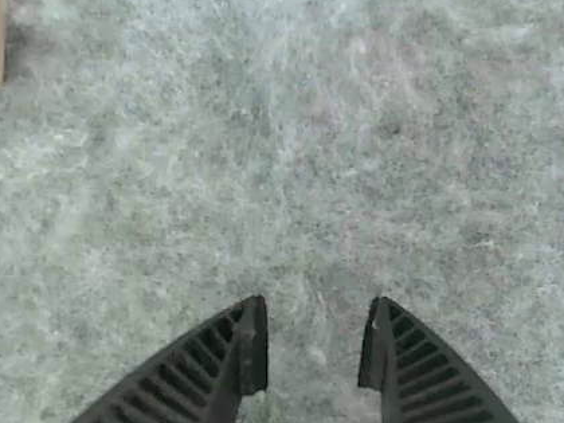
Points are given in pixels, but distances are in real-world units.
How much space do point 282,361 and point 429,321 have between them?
0.037 meters

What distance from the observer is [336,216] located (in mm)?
147

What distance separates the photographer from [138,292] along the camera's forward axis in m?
0.137

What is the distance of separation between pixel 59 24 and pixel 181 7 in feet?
0.092

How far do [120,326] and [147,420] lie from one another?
0.158ft

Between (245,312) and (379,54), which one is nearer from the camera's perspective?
(245,312)

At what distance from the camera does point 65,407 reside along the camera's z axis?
131 mm

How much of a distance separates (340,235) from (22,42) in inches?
3.36

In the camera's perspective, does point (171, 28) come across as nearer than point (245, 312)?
No

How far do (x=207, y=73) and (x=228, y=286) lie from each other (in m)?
0.051

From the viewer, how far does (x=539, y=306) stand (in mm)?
153

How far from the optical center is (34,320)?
132 millimetres

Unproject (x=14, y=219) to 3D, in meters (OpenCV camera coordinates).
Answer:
(-0.058, 0.002, 0.134)

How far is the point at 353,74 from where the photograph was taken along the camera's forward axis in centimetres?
15.2

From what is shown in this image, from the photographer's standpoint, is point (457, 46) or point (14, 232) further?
point (457, 46)

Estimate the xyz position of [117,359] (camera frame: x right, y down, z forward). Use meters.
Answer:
(-0.036, 0.032, 0.134)

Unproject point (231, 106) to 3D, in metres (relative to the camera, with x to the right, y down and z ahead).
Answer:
(-0.012, -0.025, 0.145)

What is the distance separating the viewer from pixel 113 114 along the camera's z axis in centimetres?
14.1

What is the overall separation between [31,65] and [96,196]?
0.109ft

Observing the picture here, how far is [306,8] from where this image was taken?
5.97 inches

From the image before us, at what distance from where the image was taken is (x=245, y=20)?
14.9 cm
